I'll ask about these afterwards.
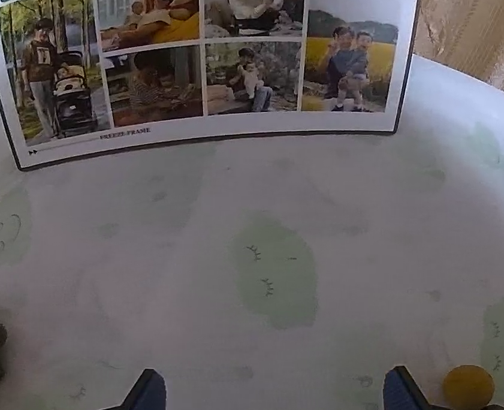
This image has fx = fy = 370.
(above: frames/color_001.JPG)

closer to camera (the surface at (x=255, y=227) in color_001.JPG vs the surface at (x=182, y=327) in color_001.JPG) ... The surface at (x=182, y=327) in color_001.JPG.
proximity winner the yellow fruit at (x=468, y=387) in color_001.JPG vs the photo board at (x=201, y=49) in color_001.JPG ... The yellow fruit.
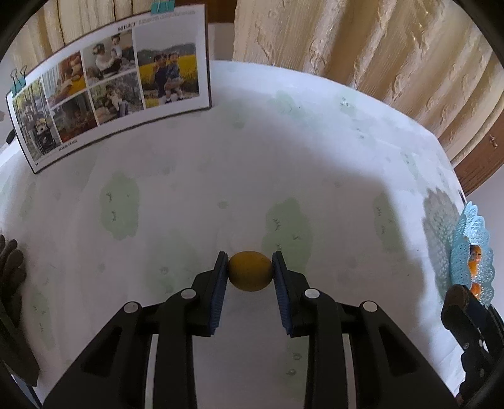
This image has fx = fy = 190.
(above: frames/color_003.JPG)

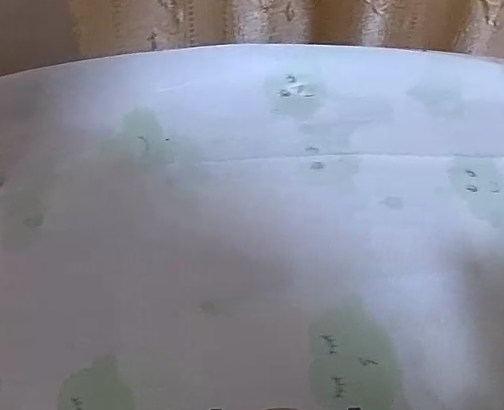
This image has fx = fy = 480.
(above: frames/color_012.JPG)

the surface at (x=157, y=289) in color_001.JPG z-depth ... 7.6 inches.
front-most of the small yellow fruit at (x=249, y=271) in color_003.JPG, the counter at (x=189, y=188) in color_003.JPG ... The small yellow fruit.
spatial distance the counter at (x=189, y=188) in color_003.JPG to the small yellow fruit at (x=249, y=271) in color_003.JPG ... 3.7 inches.
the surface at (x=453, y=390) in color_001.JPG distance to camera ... 5.9 inches.
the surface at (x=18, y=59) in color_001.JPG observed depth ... 7.8 inches.
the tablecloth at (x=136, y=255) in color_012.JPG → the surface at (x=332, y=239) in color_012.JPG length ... 4.2 inches.
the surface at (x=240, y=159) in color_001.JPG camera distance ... 9.9 inches.
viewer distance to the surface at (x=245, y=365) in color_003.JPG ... 4.3 inches.
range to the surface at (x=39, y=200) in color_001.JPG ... 8.9 inches.
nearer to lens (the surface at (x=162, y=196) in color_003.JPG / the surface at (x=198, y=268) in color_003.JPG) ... The surface at (x=198, y=268) in color_003.JPG.
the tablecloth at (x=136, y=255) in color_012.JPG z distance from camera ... 9.9 inches.
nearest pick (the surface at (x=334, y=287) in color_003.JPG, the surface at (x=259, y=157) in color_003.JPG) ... The surface at (x=334, y=287) in color_003.JPG.
